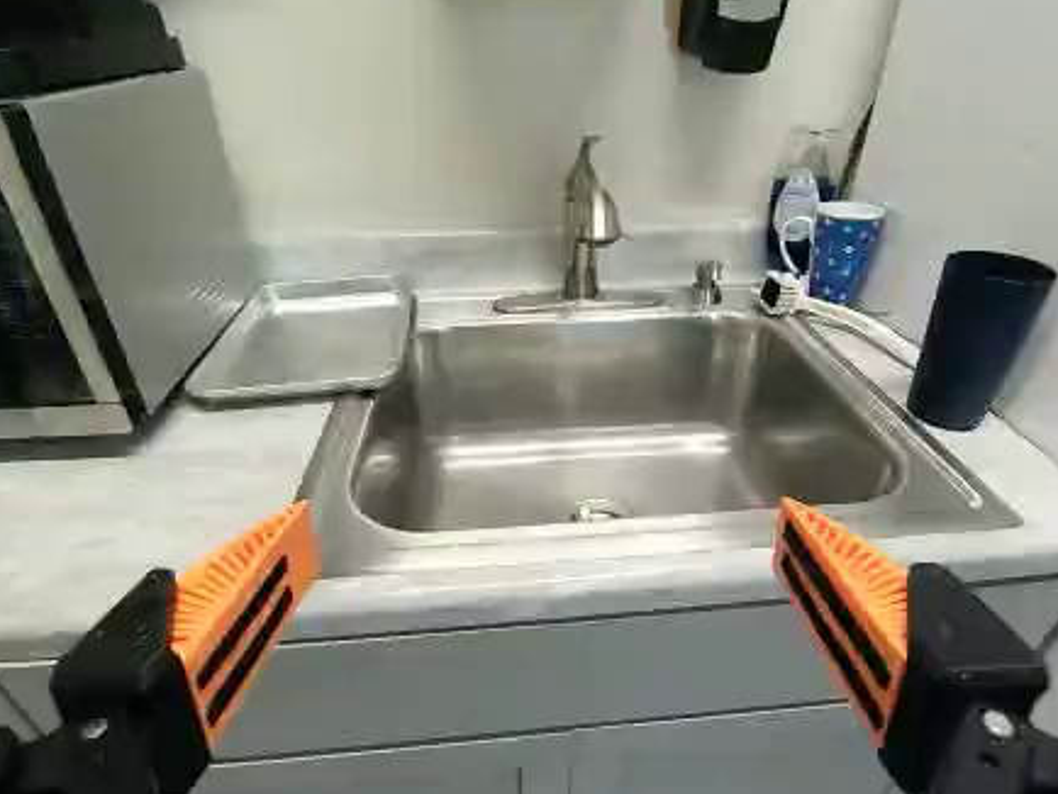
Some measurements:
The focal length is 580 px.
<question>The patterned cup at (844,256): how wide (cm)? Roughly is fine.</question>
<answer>8 centimetres</answer>
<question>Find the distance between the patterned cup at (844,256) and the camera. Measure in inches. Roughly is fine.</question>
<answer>32 inches</answer>
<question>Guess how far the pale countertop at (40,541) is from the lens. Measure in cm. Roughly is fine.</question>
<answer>48 centimetres</answer>
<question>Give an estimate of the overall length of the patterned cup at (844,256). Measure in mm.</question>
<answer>139 millimetres</answer>
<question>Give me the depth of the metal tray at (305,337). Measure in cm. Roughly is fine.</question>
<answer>78 centimetres</answer>
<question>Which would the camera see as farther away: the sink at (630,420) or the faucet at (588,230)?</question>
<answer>the sink</answer>
